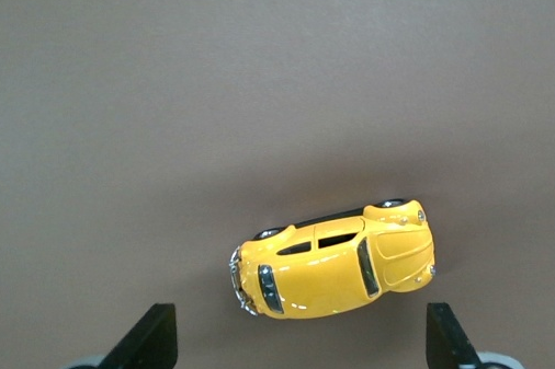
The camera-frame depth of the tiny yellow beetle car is 0.207 meters.
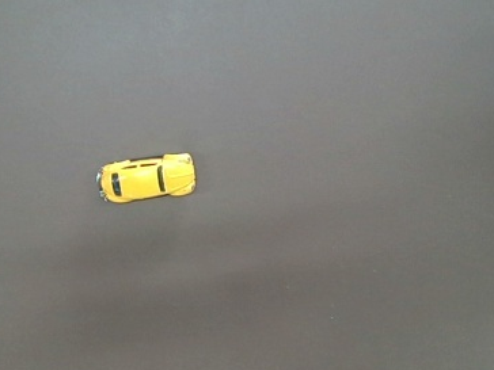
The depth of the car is 0.578 meters.
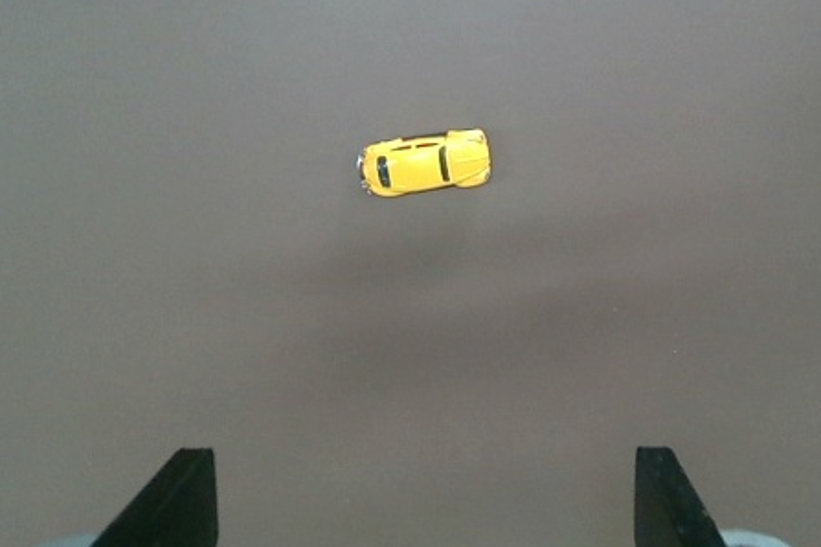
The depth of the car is 0.584 meters.
